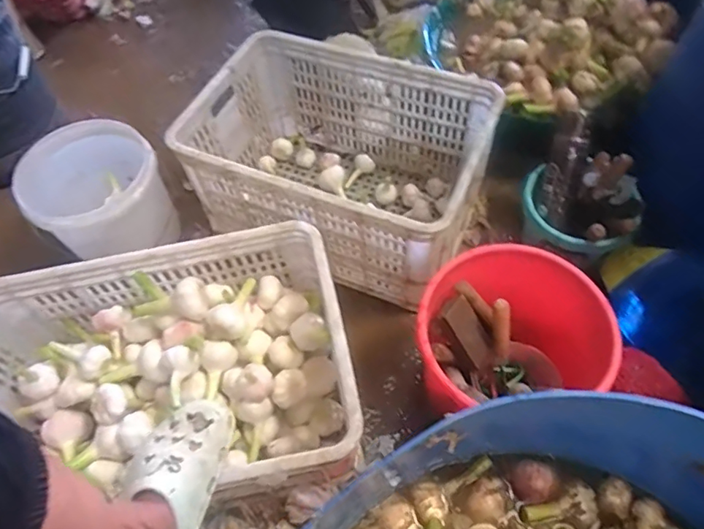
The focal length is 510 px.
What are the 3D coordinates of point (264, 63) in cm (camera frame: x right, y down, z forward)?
(-18.5, -42.7, 109.0)

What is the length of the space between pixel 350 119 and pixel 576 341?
0.663 meters

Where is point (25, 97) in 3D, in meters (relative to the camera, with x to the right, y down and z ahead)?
(-0.742, -0.379, 1.164)

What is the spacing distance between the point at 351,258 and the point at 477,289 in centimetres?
25.0

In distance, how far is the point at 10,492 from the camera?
36.1 centimetres

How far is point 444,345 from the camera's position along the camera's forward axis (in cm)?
80.8

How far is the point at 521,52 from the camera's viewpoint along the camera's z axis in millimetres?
1107

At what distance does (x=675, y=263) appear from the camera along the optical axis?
886mm

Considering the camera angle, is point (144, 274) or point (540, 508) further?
point (144, 274)

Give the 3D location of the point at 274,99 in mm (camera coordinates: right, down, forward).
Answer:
(-177, -380, 1178)

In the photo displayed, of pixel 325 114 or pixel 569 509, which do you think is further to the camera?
pixel 325 114

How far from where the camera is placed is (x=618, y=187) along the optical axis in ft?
3.140

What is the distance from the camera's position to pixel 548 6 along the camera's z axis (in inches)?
45.63

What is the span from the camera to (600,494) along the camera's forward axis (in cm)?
63.8

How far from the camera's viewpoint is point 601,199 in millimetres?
976

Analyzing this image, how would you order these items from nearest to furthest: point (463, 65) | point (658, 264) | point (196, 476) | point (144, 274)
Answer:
point (196, 476), point (144, 274), point (658, 264), point (463, 65)

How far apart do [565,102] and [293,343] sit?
748 mm

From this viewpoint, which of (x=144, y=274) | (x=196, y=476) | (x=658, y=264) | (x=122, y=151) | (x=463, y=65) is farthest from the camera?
(x=463, y=65)

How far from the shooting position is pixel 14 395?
0.815 m

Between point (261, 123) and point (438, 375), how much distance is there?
0.781 metres

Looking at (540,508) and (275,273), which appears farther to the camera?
(275,273)

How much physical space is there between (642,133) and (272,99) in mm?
781

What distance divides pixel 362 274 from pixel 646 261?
0.516 metres
